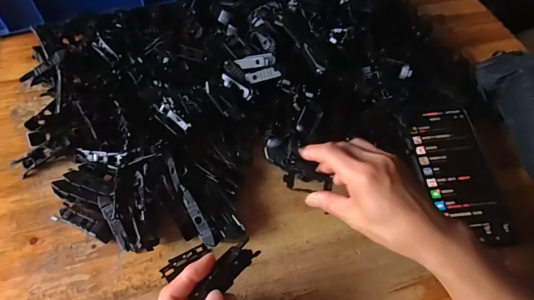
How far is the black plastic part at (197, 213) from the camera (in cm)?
32.3
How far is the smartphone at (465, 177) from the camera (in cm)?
36.0
